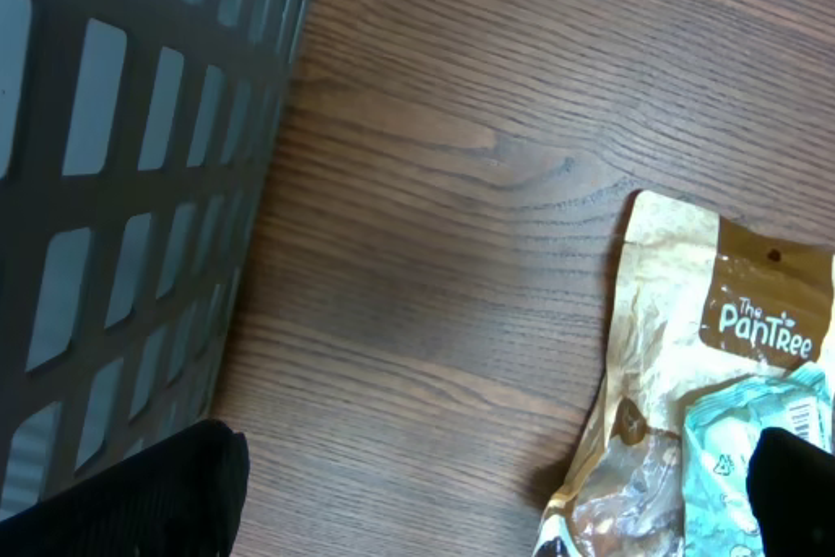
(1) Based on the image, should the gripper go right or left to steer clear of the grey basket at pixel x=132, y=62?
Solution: right
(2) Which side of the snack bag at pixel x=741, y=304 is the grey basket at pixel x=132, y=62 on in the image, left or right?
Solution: left
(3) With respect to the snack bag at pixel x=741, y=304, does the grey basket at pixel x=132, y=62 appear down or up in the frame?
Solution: up
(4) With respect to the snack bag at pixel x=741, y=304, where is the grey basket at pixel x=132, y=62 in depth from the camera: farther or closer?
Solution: closer
